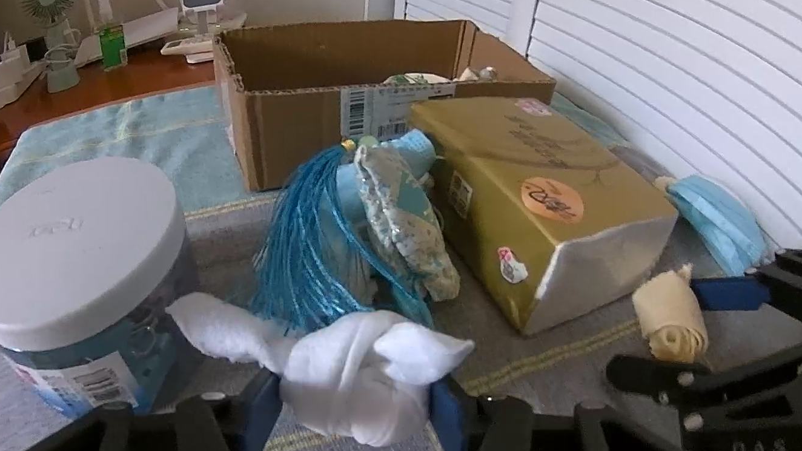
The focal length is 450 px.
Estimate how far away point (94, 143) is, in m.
0.32
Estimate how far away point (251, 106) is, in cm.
22.8
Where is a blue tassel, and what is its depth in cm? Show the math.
Location: (304, 262)
Endpoints: (250, 300), (365, 244)
Size in the image = √((365 − 250)² + (300 − 244)²) = 128 px
True size ≈ 5.1 cm
Depth = focal length × true size / size in the image = 450 × 5.1 / 128 = 17.9 cm
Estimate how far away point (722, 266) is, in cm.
23.5
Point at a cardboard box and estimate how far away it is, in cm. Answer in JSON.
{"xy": [560, 229], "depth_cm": 16.7}
